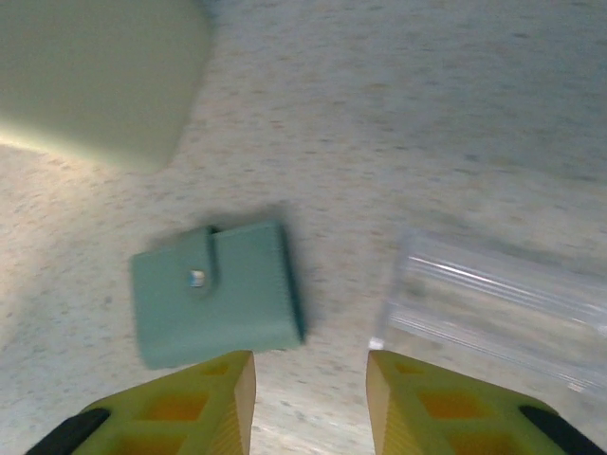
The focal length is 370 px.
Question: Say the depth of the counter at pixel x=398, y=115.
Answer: About 21.4 cm

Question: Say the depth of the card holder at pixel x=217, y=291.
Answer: About 21.8 cm

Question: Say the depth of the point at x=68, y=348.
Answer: About 27.2 cm

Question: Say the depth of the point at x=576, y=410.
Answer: About 18.7 cm

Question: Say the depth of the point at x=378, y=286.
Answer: About 21.4 cm

